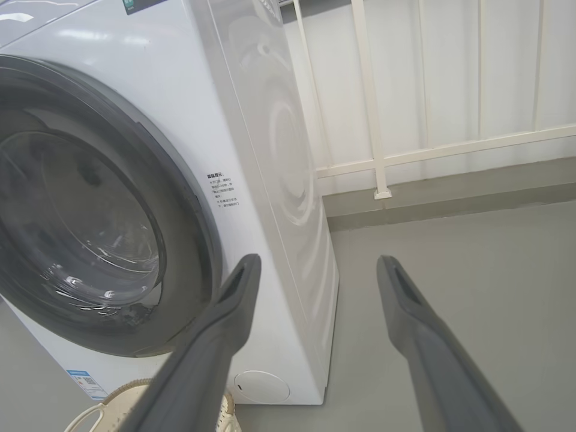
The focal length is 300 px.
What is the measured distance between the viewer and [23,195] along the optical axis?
49.2cm

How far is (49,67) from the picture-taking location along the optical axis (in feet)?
1.085

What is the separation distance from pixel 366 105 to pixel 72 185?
933mm

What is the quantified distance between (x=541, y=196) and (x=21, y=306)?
1.409 m

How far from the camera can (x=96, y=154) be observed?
0.383 metres

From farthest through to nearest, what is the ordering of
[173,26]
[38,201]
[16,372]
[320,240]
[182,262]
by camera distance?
[16,372] > [320,240] > [38,201] > [182,262] > [173,26]

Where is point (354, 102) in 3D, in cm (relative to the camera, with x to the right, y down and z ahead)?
(24.4, -41.9, 106.5)

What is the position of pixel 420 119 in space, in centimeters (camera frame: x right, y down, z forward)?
(49.0, -35.7, 104.7)

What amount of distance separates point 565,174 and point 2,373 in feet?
6.476

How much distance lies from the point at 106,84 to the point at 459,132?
1.102m

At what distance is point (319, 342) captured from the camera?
0.556m

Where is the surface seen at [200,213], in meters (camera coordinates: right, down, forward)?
(-0.110, -0.002, 0.375)

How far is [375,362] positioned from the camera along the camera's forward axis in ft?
1.964

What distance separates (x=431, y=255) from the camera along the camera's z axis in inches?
33.69

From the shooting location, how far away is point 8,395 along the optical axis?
0.840 meters

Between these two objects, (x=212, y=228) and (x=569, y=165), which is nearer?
(x=212, y=228)

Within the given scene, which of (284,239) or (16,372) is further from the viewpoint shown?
(16,372)

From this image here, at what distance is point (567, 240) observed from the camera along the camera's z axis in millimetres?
732

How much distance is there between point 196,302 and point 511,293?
0.694m

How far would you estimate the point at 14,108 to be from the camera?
0.368 meters

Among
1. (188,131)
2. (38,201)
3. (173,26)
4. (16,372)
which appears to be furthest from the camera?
(16,372)

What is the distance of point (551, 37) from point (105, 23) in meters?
1.231

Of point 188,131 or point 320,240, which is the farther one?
point 320,240
